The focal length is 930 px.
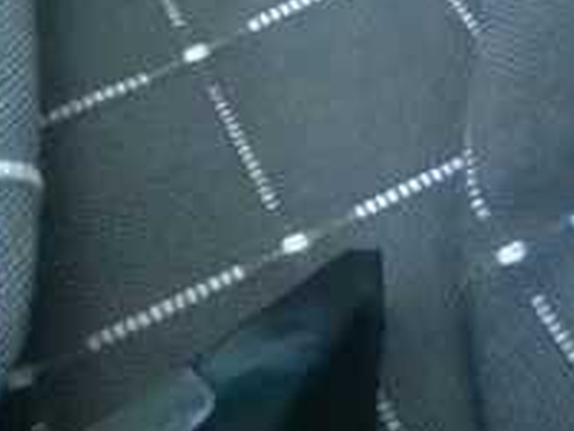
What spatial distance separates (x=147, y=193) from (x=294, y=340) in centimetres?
4.6

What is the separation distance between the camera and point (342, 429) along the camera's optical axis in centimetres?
8.0

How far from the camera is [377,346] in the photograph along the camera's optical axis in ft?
0.309

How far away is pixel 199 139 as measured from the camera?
0.396 ft

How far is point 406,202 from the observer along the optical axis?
113 mm

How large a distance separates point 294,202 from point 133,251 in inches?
0.78

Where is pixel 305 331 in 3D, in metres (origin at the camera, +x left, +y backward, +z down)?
(-0.002, -0.080, 0.010)

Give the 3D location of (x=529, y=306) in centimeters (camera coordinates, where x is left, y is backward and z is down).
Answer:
(-2.7, -10.3, 1.0)

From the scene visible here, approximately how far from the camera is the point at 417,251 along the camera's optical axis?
0.364 ft

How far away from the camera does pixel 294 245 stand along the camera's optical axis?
11.4 cm

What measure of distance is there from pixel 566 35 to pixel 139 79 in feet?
0.182

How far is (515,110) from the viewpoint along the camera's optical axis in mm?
106

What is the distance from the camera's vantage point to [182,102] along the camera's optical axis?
0.404ft

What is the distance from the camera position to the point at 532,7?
10.6cm

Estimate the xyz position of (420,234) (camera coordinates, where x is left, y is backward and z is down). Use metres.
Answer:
(-0.016, -0.112, 0.002)

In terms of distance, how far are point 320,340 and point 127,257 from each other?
4.5 centimetres
